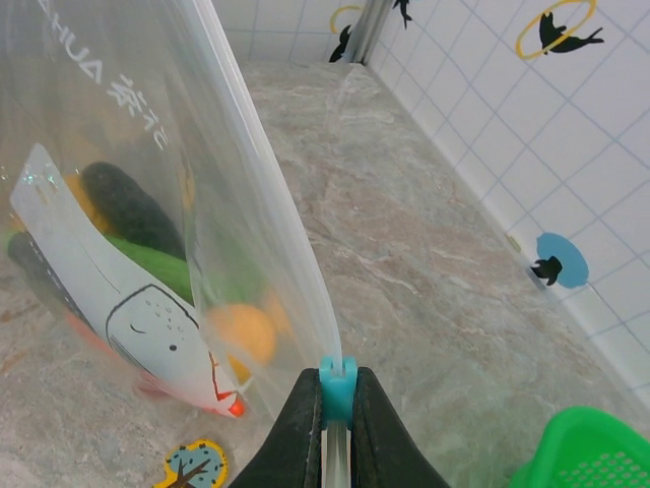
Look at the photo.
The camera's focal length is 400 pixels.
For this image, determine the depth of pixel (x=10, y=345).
The estimated depth of pixel (x=10, y=345) from the camera is 33.1 centimeters.
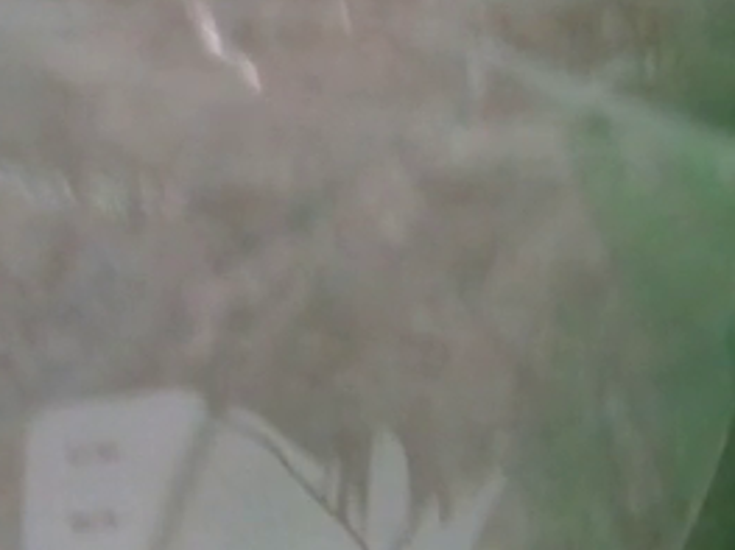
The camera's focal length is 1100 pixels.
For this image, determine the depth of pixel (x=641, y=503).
The estimated depth of pixel (x=641, y=503) from the camera is 29.0 centimeters.
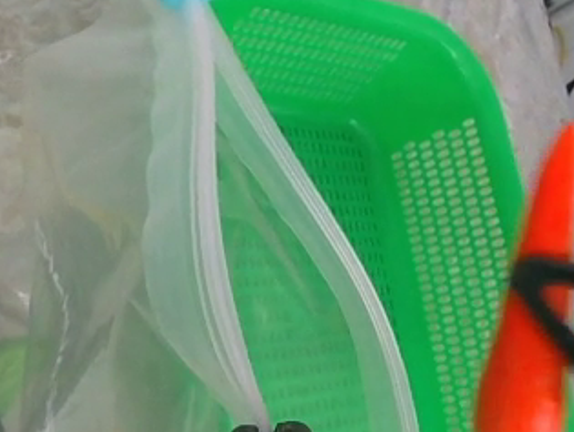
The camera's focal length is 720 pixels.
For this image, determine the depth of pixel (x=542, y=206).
The estimated depth of pixel (x=542, y=206) from the camera is 29.0 centimeters.
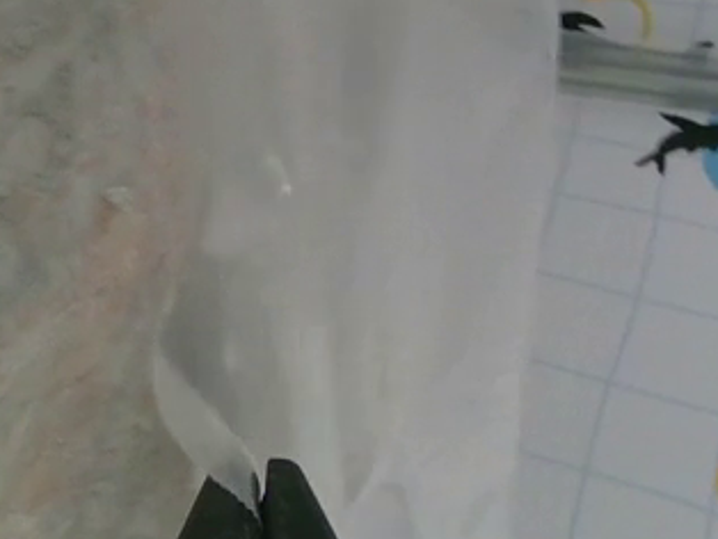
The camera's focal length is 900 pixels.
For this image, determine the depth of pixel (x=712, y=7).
The estimated depth of pixel (x=712, y=7) from the camera is 72.1 centimeters.
